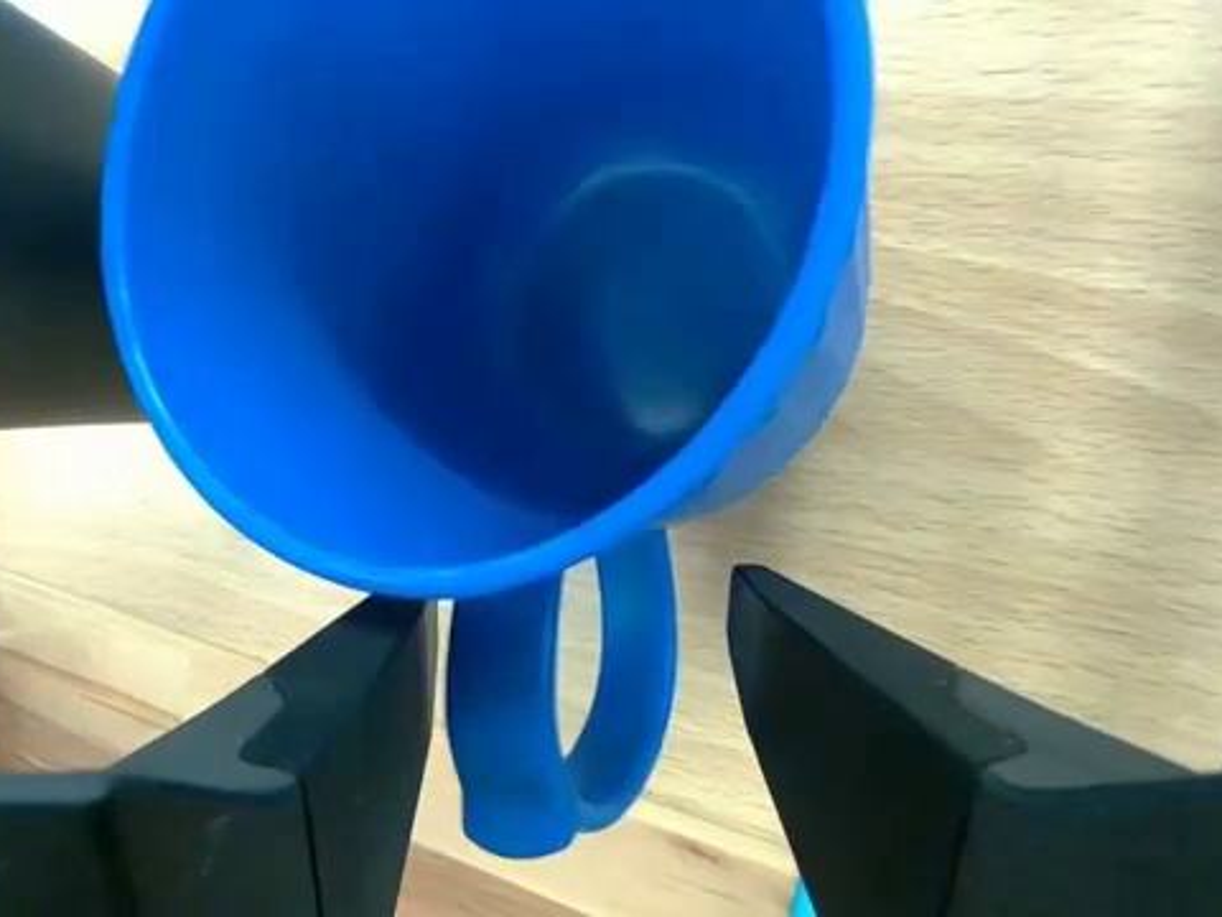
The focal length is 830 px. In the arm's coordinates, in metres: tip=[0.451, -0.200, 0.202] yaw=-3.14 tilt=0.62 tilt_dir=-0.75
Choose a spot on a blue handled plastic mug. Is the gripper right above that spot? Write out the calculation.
Blue handled plastic mug: pixel (484, 217)
Going straight down, the gripper lands at: (591, 600)
Offset right in the image: about -0.027 m
Offset up in the image: about 0.062 m
Image right, in the arm's axes = (cos(yaw), sin(yaw)) = (cos(-3.14), sin(-3.14)) = (-1.000, -0.002)
Image up, in the arm's axes = (-sin(yaw), cos(yaw)) = (0.002, -1.000)
Move = offset right * image right + offset up * image up = -0.027 * (-1.000, -0.002) + 0.062 * (0.002, -1.000) = (0.027, -0.062) m
Target = tip + move = (0.451, -0.200) + (0.027, -0.062) = (0.478, -0.262) m
Length of the move = sqrt(0.027^2 + (-0.062)^2) = 0.068 m
Lined up (within 0.02 m)? 0.068 >= 0.02, so no
